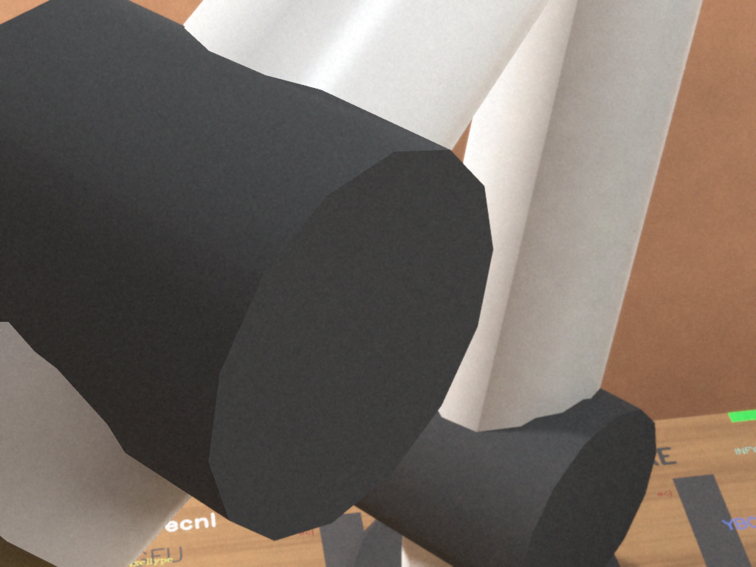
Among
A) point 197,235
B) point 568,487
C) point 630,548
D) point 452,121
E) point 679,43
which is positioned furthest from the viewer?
point 630,548

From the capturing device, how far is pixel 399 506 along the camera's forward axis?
737 millimetres

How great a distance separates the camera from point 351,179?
1.212 feet

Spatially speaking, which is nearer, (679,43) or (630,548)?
(679,43)

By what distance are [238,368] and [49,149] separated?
0.227 ft

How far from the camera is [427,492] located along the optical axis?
0.724 metres

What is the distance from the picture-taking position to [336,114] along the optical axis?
0.395 metres

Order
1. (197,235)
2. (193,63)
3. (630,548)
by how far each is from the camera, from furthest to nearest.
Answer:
1. (630,548)
2. (193,63)
3. (197,235)

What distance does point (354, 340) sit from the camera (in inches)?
15.60

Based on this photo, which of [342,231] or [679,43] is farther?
[679,43]

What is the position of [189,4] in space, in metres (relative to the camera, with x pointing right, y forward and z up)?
(-0.113, 1.080, 0.168)

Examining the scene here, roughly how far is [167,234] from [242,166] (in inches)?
0.83

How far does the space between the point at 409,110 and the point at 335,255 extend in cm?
6.5

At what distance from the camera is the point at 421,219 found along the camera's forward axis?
0.397 meters

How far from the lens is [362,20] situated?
42.7 centimetres

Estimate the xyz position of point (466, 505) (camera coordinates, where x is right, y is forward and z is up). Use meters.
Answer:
(0.035, 0.712, -0.088)

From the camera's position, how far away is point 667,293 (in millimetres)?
1278

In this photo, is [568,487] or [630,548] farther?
[630,548]

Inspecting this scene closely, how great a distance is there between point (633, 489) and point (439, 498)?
3.64 inches

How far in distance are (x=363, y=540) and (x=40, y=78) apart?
456mm

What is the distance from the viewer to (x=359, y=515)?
88.5 cm

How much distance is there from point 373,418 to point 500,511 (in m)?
0.296

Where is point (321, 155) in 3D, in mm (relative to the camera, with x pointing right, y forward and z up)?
(-12, 376, 27)
